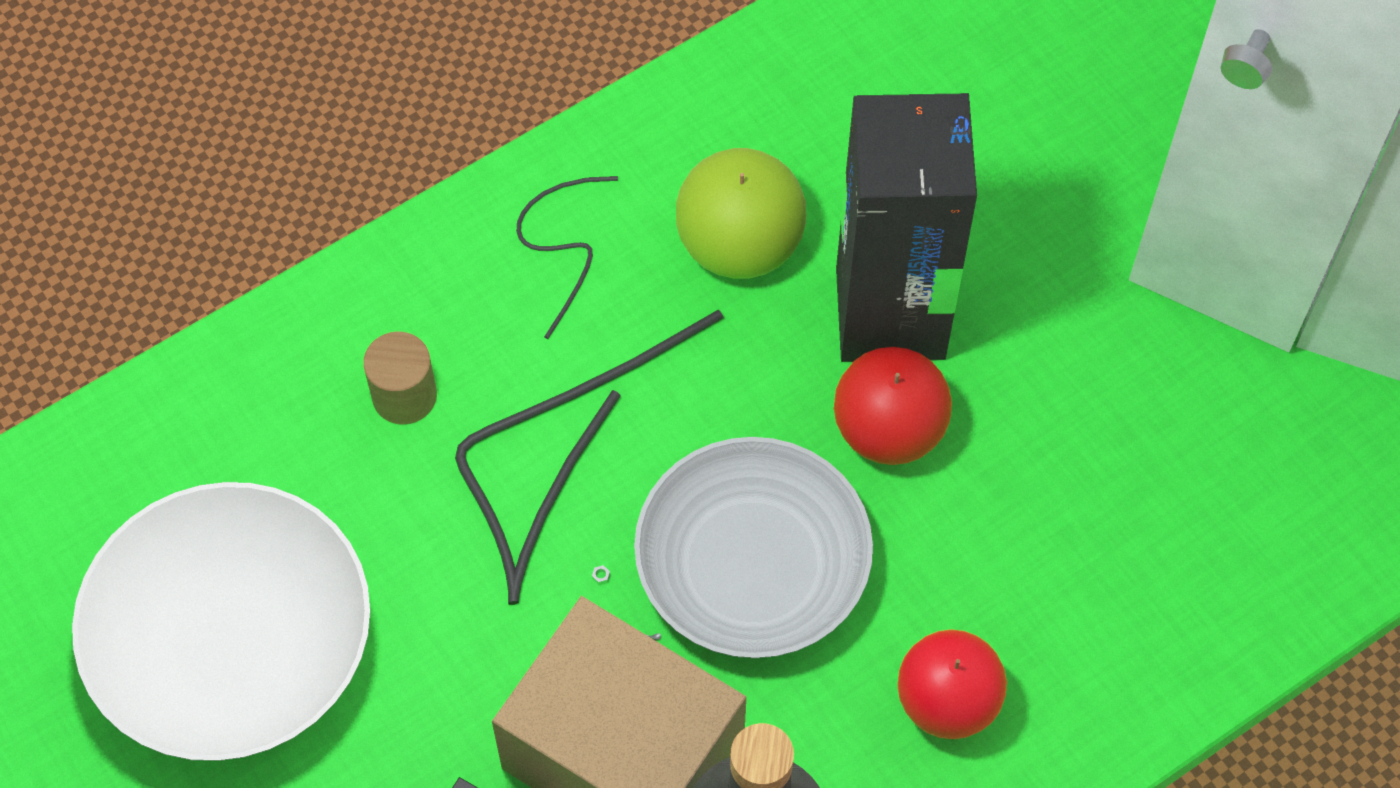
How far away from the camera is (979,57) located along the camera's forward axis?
5.848 ft

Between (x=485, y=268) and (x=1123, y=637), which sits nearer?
(x=1123, y=637)

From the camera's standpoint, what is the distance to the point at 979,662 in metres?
1.535

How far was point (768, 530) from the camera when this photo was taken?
5.341 ft

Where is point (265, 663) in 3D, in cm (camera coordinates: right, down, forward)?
(-26.1, 16.2, 159.0)

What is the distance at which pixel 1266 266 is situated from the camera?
5.290 feet

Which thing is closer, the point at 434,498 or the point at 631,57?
the point at 434,498

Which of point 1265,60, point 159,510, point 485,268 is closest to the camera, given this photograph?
point 1265,60

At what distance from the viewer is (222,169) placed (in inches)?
107.59

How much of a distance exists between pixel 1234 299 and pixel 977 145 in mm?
206

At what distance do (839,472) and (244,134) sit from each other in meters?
1.305

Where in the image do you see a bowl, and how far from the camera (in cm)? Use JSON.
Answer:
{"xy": [753, 547], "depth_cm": 162.3}

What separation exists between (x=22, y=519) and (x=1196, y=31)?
0.836 m

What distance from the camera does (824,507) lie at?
162.5 cm

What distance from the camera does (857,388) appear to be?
160.7cm

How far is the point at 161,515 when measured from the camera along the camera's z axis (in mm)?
1587

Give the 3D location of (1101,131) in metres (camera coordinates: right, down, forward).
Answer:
(0.267, -0.174, 1.757)

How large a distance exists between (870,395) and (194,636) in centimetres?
43.4
